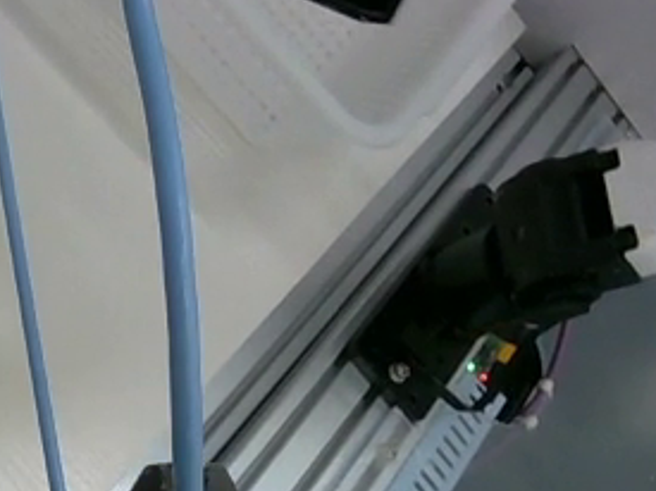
**Question:** I'm wondering how far the surface at (108, 375) is from the surface at (304, 401).
(A) 13.1 cm (B) 7.0 cm (C) 3.7 cm (D) 2.0 cm
**Answer:** A

**Question:** Quick check: how far is the surface at (509, 392) from the surface at (258, 60)?
(A) 13.7 cm (B) 6.3 cm (C) 29.8 cm (D) 65.0 cm
**Answer:** C

**Question:** Judging by depth only, is the surface at (540, 120) nearer to the viewer than the surface at (304, 401)?
(A) No (B) Yes
**Answer:** A

**Question:** For the surface at (82, 101) and the surface at (509, 392), whose distance to the camera is larger?
(A) the surface at (82, 101) (B) the surface at (509, 392)
**Answer:** B

**Question:** What distance separates the surface at (82, 101) from the surface at (621, 425)?
(A) 47.5 cm (B) 29.2 cm
**Answer:** A

**Question:** How much extra depth does the surface at (621, 425) have over the surface at (108, 375)?
(A) 131.6 cm (B) 25.5 cm (C) 76.1 cm (D) 44.1 cm
**Answer:** B

**Question:** What's the distance from my viewpoint to the surface at (258, 60)?
(A) 52.8 cm (B) 103.1 cm (C) 201.5 cm (D) 393.6 cm
**Answer:** A

